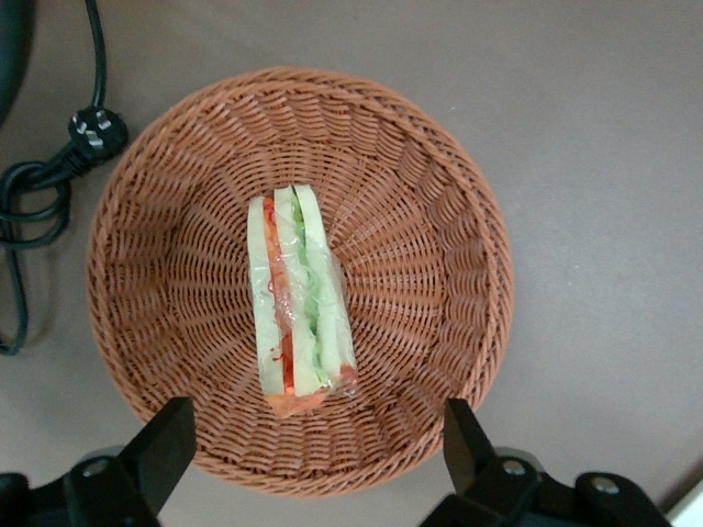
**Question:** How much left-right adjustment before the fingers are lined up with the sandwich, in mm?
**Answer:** Left by 19 mm

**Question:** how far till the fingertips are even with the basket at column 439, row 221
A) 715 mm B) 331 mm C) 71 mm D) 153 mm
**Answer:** D

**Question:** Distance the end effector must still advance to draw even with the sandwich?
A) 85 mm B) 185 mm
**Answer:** A

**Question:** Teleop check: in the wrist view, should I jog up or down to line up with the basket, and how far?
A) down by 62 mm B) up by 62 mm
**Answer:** B

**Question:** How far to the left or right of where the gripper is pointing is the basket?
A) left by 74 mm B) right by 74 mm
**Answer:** B

